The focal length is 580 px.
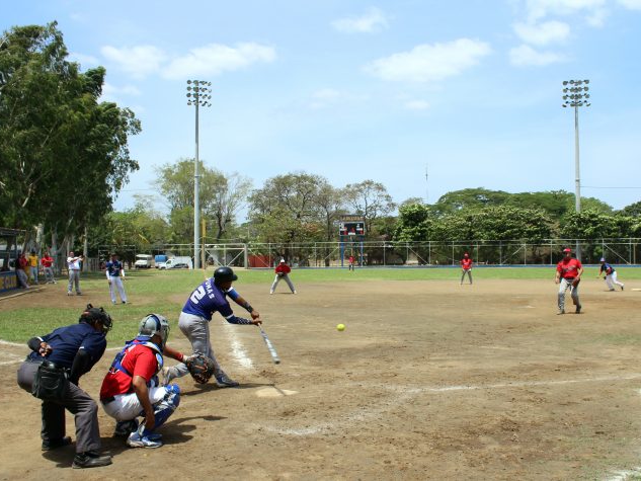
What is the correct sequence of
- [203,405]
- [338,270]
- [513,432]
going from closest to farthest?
1. [513,432]
2. [203,405]
3. [338,270]

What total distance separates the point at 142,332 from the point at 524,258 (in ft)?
214

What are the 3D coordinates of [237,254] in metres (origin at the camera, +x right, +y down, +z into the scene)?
(-10.05, 1.72, 70.18)

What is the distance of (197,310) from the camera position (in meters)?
8.31

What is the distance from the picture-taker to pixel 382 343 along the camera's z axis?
39.8 ft

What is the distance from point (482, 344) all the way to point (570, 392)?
4.07 metres

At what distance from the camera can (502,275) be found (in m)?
44.5

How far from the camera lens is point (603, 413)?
675 cm

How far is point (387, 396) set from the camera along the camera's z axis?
7689mm

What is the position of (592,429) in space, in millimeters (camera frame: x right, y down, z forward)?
(2938, 2042, 6159)

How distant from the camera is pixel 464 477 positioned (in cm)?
490

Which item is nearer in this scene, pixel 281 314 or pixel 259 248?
pixel 281 314

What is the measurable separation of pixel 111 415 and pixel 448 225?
66.7 metres

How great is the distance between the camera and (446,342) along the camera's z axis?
1217cm

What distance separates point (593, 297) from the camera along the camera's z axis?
2303cm

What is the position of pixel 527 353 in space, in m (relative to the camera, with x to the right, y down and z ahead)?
(3.88, 2.13, 10.75)

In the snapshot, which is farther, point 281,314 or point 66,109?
point 66,109

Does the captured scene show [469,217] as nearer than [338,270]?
No

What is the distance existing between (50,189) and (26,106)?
270 inches

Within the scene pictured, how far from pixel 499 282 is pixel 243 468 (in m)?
32.7

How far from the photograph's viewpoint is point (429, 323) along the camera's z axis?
15.5 meters

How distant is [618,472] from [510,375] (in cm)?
399

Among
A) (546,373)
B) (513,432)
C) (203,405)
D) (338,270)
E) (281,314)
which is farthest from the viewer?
(338,270)
